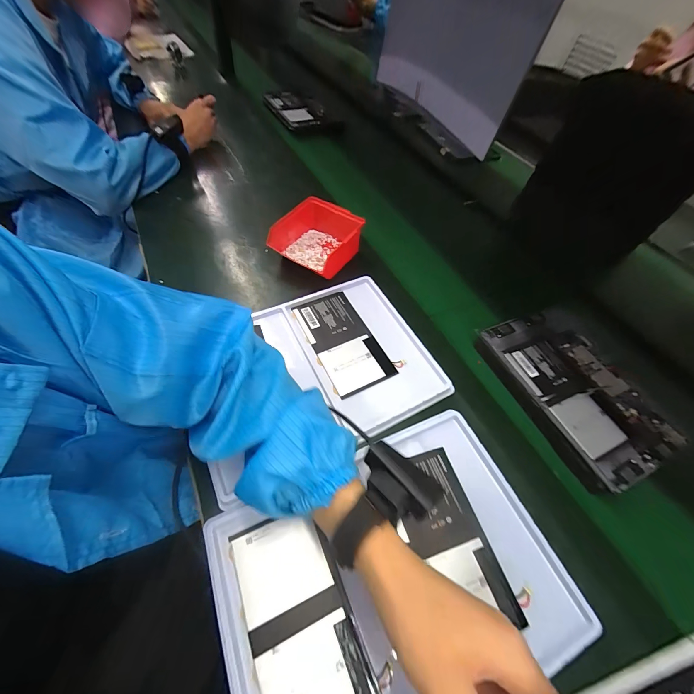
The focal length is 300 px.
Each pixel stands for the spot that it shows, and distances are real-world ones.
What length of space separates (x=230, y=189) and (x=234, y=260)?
26.9 cm

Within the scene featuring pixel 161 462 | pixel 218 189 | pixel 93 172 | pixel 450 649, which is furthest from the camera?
pixel 218 189

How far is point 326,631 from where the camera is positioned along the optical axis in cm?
27.6

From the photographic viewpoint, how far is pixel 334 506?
240 mm

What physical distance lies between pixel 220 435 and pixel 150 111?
0.944 m

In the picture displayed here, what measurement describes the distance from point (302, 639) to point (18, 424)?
0.281 meters

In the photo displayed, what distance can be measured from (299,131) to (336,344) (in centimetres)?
76.3

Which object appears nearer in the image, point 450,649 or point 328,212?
point 450,649

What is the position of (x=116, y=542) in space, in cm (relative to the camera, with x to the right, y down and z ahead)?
(-18.8, 15.9, 24.9)

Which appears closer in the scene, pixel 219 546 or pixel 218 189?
pixel 219 546

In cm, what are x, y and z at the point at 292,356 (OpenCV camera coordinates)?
(-7.9, 1.3, 43.9)

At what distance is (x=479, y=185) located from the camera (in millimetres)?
1032

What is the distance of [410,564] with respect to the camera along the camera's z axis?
0.701 feet

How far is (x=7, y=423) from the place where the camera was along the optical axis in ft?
0.566

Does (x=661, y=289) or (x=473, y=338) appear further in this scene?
(x=661, y=289)

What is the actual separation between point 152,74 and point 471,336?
1.538m

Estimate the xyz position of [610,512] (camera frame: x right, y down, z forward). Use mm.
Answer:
(318, 200, 367)

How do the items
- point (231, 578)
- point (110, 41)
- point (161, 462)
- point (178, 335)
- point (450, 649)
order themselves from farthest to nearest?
point (110, 41), point (161, 462), point (231, 578), point (178, 335), point (450, 649)

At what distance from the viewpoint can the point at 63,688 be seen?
26.2cm

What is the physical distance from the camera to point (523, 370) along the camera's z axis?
0.449 meters

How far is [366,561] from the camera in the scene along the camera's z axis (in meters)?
0.213

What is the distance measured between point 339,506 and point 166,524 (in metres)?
0.209

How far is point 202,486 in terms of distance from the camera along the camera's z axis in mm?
352
